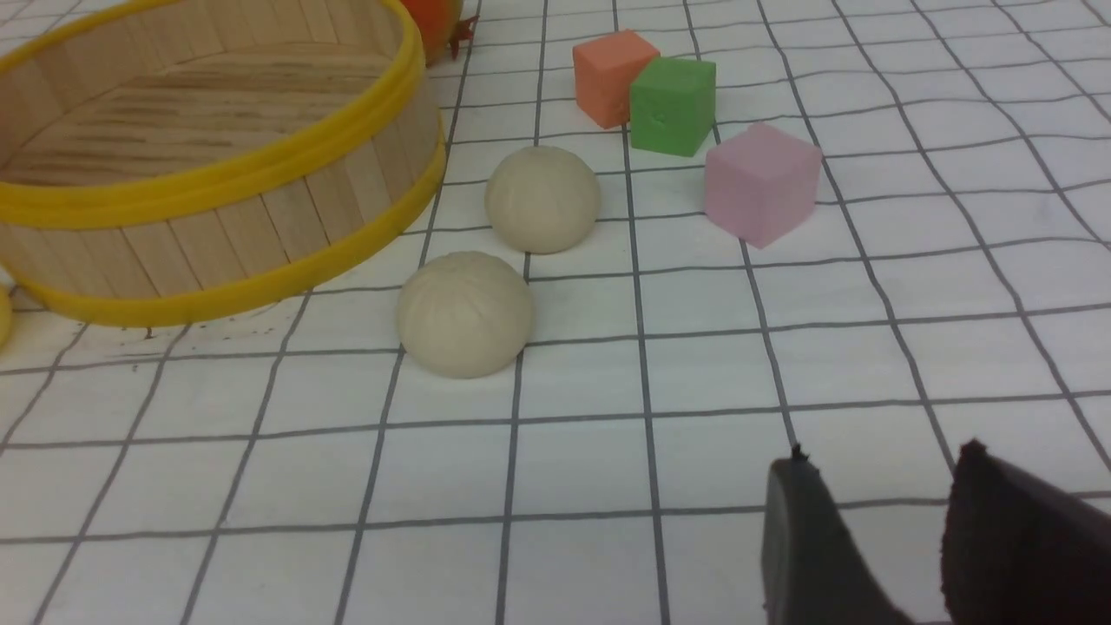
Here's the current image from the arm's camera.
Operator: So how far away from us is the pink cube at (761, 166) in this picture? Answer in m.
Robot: Its depth is about 0.325 metres.
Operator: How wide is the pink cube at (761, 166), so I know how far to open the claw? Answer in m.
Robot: Best guess: 0.051 metres.
